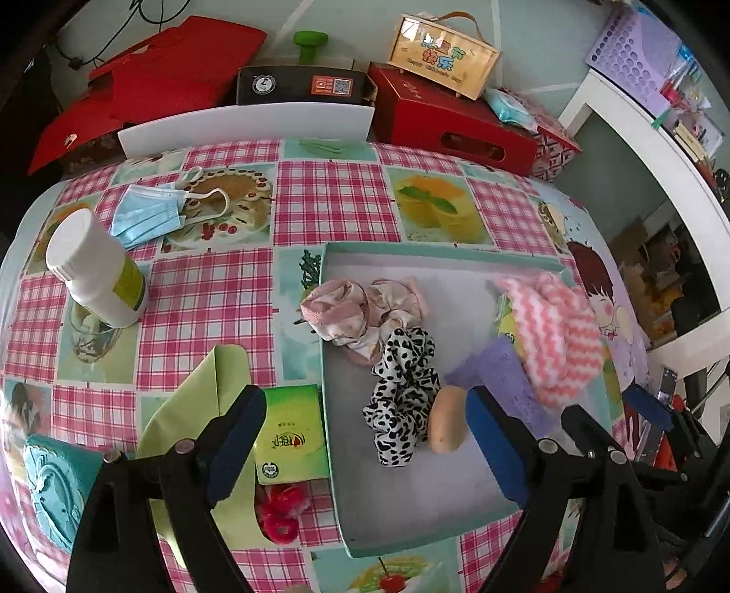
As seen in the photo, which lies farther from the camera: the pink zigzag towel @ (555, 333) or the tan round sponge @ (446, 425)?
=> pink zigzag towel
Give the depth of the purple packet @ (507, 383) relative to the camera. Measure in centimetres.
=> 20.2
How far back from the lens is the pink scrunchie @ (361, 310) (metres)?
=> 0.190
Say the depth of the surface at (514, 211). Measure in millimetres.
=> 339
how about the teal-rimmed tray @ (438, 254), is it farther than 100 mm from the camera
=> Yes.
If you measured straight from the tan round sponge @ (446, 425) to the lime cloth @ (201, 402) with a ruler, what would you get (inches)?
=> 6.7
